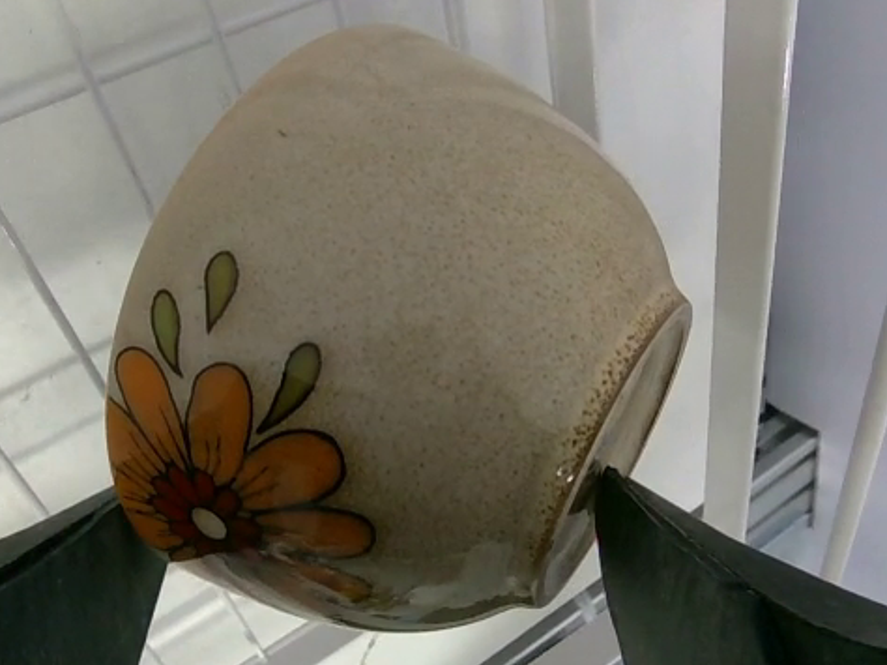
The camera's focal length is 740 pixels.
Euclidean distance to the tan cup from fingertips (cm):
6
